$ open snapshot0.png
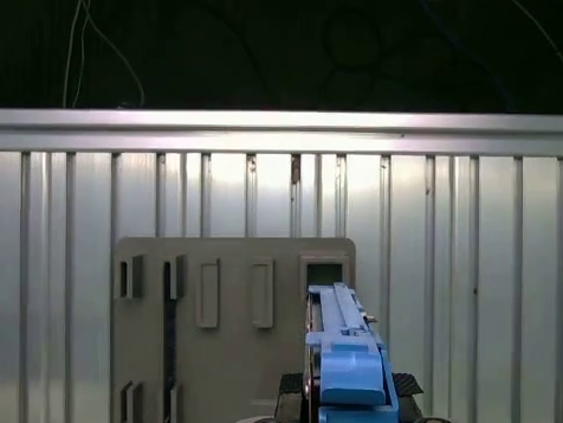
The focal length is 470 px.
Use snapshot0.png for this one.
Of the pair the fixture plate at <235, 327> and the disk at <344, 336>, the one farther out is the fixture plate.
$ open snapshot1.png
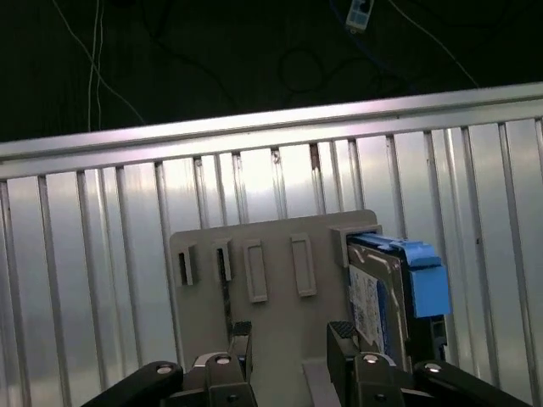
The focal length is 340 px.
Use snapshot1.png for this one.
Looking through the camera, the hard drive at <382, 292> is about 22.2 centimetres away.
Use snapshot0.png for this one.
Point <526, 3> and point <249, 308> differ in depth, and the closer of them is point <249, 308>.
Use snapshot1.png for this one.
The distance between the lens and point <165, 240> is 34.5 centimetres.
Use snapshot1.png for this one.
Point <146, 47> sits 117.4 centimetres from the camera.
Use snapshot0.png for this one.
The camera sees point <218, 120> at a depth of 42.1 centimetres.
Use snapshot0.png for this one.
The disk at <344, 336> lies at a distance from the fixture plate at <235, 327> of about 27.0 centimetres.
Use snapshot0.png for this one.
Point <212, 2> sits 126.2 centimetres from the camera.
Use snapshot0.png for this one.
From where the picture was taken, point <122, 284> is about 39.5 centimetres away.
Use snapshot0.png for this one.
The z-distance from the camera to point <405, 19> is 123.2 centimetres.
